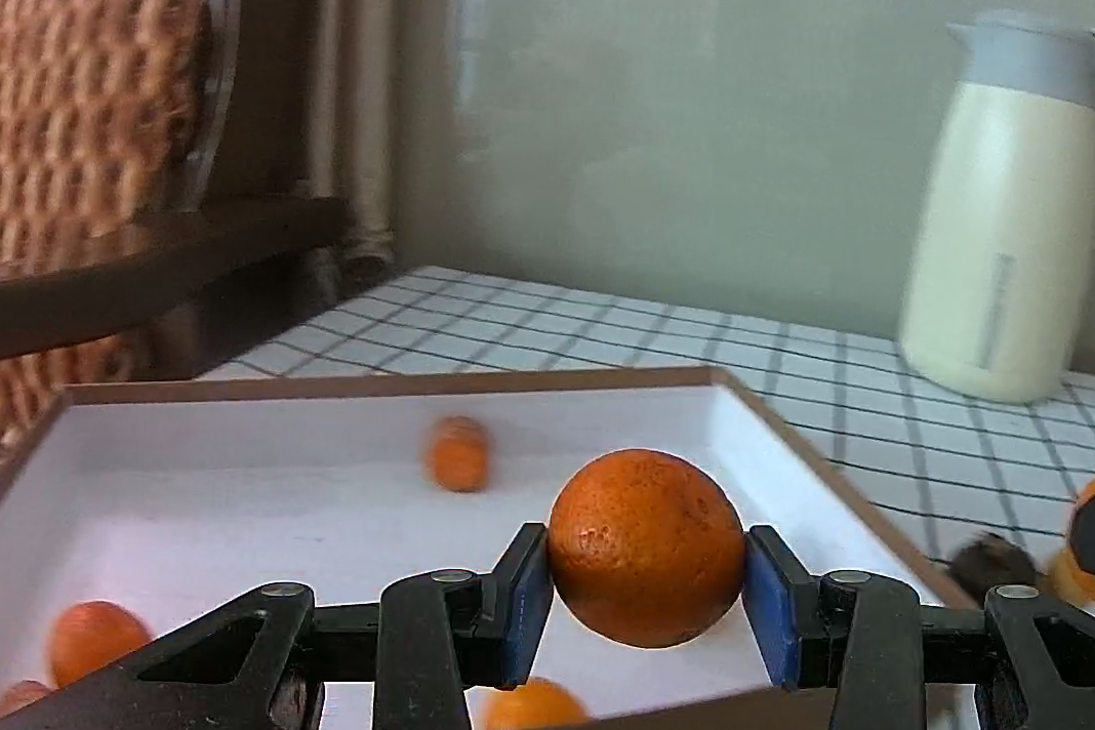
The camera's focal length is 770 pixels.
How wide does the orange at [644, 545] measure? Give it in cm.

3.6 centimeters

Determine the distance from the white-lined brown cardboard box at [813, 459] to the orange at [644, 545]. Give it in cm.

19.7 centimeters

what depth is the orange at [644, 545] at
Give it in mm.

128 millimeters

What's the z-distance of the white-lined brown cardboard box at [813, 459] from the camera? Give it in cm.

31.2 centimeters

